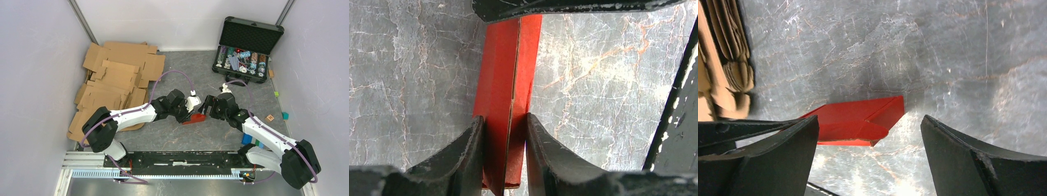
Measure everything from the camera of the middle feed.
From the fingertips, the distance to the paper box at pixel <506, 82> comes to 0.032 meters.
